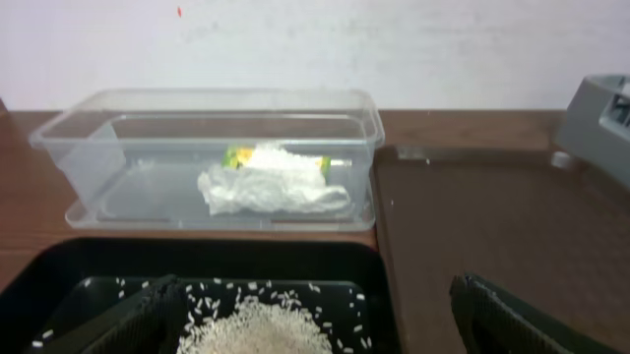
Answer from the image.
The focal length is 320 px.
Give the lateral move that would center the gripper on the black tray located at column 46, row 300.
Left: 21.1 centimetres
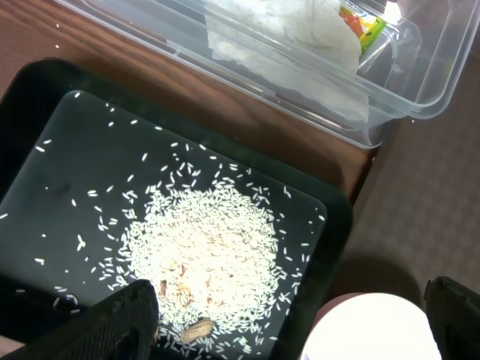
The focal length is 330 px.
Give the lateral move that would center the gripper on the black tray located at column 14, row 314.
Left: 20.7 centimetres
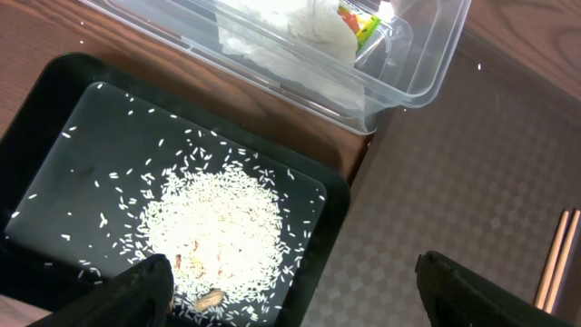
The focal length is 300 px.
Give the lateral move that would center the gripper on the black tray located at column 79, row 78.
Left: 18.7 centimetres
